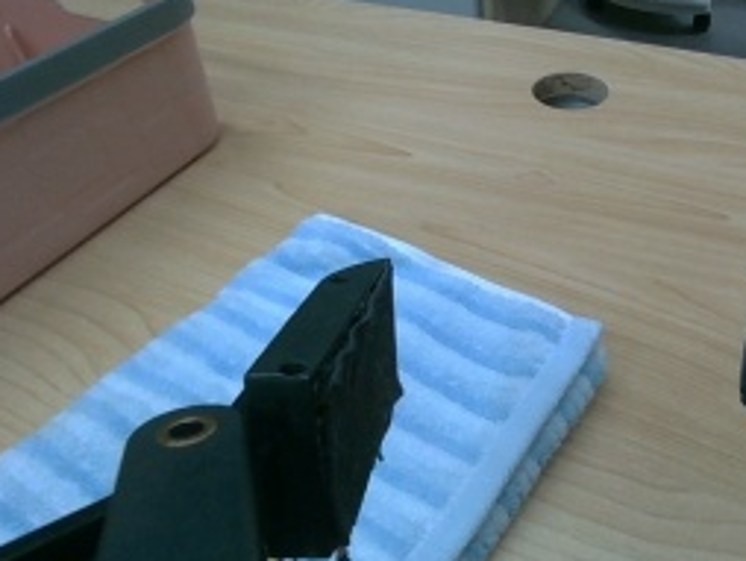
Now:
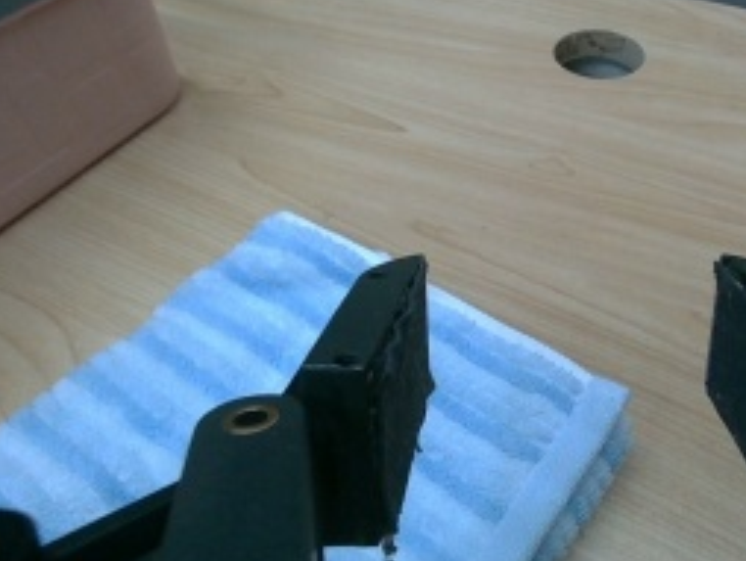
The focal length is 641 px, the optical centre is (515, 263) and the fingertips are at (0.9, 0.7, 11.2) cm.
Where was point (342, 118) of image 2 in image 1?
[357, 148]
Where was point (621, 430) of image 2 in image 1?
[597, 355]
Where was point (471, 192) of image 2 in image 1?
[469, 199]
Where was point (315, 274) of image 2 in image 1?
[349, 257]
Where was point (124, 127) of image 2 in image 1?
[178, 160]
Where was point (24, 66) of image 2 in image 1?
[107, 108]
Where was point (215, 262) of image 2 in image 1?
[266, 253]
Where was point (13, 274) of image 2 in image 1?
[94, 275]
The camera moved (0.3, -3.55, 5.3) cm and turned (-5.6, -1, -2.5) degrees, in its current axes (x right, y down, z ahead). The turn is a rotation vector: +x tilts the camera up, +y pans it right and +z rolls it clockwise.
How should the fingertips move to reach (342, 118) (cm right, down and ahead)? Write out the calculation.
Match in image 1: (357, 148)
Lens distortion: small
Corrected for the turn = (357, 148) rotated by (5.6, 1, 2.5) degrees = (372, 76)
Shift in y = 76 - 118 = -42 px
Pixels from centre = 76 - 263 = -187 px
Depth = (focal length * move down - pixels from centre * move ahead) / shift = (641 * (-3.55) - (-187) * 5.3) / (-42) = (-2275.55 - (-991.1)) / (-42) = -1284.45 / (-42) = 30.6 cm
Right of the camera = (x - centre x) * depth / focal length = (342 - 515) * 30.6 / 641 = -8.3 cm
Down from the camera = (y - centre y) * depth / focal length = (118 - 263) * 30.6 / 641 = -6.9 cm
Offset = (right, down, depth) - fingertips = (-8.3, -6.9, 30.6) - (0.9, 0.7, 11.2) = (-9.2, -7.6, 19.4) cm
Would closing now pinch that exact spot? no
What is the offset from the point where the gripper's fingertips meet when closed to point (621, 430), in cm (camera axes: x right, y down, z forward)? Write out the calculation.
Match in image 1: (597, 355)
Lens distortion: small
Corrected for the turn = (597, 355) rotated by (5.6, 1, 2.5) degrees = (605, 296)
Shift in y = 296 - 430 = -134 px
Pixels from centre = 296 - 263 = 33 px
Depth = (focal length * move down - pixels from centre * move ahead) / shift = (641 * (-3.55) - 33 * 5.3) / (-134) = (-2275.55 - 174.9) / (-134) = -2450.45 / (-134) = 18.3 cm
Right of the camera = (x - centre x) * depth / focal length = (621 - 515) * 18.3 / 641 = 3.0 cm
Down from the camera = (y - centre y) * depth / focal length = (430 - 263) * 18.3 / 641 = 4.8 cm
Offset = (right, down, depth) - fingertips = (3.0, 4.8, 18.3) - (0.9, 0.7, 11.2) = (2.1, 4.1, 7.1) cm
Would closing now pinch that exact spot? no
